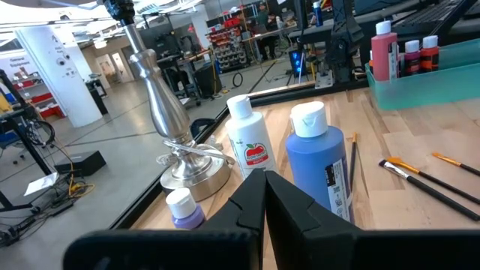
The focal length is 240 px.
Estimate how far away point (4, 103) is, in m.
2.362
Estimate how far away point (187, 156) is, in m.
0.415
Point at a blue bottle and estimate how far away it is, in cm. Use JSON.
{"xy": [319, 169], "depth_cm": 21.0}
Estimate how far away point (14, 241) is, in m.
1.952
